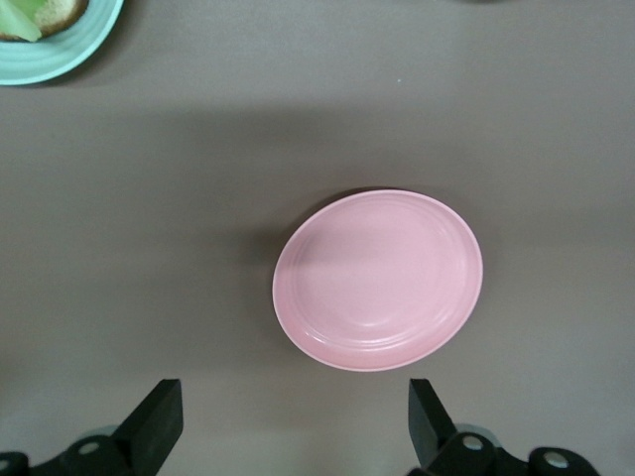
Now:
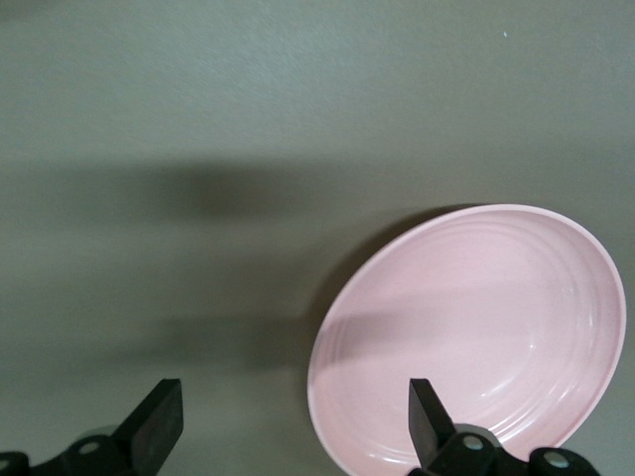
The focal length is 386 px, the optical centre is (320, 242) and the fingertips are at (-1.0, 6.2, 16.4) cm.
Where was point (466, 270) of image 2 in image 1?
[379, 226]
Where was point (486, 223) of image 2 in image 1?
[389, 200]
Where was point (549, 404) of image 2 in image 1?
[434, 323]
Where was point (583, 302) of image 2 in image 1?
[459, 253]
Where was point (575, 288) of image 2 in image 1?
[453, 245]
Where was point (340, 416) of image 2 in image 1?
[288, 305]
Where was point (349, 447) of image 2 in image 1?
[294, 325]
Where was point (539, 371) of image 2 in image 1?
[429, 300]
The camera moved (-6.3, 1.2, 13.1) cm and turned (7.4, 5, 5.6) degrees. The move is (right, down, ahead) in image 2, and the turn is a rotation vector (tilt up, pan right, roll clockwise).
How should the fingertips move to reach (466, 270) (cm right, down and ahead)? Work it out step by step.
In image 1: (379, 226)
Lens distortion: small
Corrected for the turn = (379, 226) rotated by (-7.4, -5, -5.6) degrees = (346, 272)
Shift in x = 346 - 466 = -120 px
Pixels from centre = 346 - 320 = 26 px
Depth = (focal length * move right - pixels from centre * move ahead) / shift = (386 * (-6.3) - 26 * 13.1) / (-120) = (-2431.8 - 340.6) / (-120) = -2772.4 / (-120) = 23.1 cm
Right of the camera = (x - centre x) * depth / focal length = (466 - 320) * 23.1 / 386 = 8.7 cm
Down from the camera = (y - centre y) * depth / focal length = (270 - 242) * 23.1 / 386 = 1.7 cm
From the fingertips = (right, down, depth) - fingertips = (8.7, 1.7, 23.1) - (-1.0, 6.2, 16.4) = (9.7, -4.5, 6.7) cm
Is that point where the fingertips would close? no
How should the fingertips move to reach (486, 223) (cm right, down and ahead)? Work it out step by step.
In image 1: (389, 200)
Lens distortion: small
Corrected for the turn = (389, 200) rotated by (-7.4, -5, -5.6) degrees = (352, 245)
Shift in x = 352 - 486 = -134 px
Pixels from centre = 352 - 320 = 32 px
Depth = (focal length * move right - pixels from centre * move ahead) / shift = (386 * (-6.3) - 32 * 13.1) / (-134) = (-2431.8 - 419.2) / (-134) = -2851 / (-134) = 21.3 cm
Right of the camera = (x - centre x) * depth / focal length = (486 - 320) * 21.3 / 386 = 9.2 cm
Down from the camera = (y - centre y) * depth / focal length = (223 - 242) * 21.3 / 386 = -1.0 cm
From the fingertips = (right, down, depth) - fingertips = (9.2, -1.0, 21.3) - (-1.0, 6.2, 16.4) = (10.2, -7.2, 4.9) cm
Is that point where the fingertips would close? no
